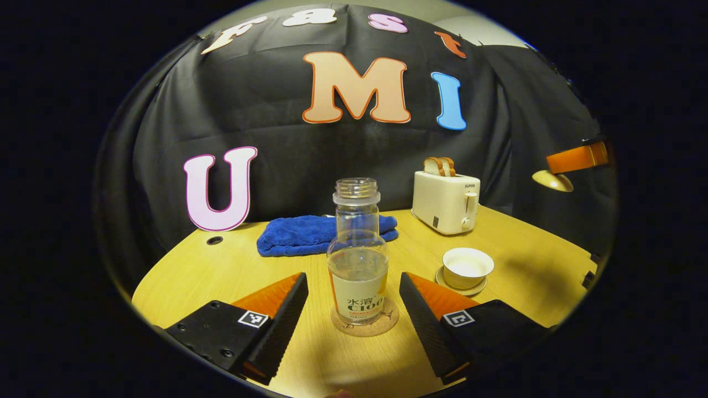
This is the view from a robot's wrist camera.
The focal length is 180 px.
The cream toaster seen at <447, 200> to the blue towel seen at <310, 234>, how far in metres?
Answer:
0.322
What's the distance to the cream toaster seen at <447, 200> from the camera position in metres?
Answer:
0.367
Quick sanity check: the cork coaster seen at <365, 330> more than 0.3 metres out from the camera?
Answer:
No.
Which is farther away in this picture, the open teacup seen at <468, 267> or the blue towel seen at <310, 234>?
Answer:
blue towel
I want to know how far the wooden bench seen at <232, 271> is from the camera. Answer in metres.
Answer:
0.253
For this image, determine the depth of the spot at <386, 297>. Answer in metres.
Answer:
0.203
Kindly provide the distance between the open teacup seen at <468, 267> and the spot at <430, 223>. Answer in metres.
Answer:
0.217
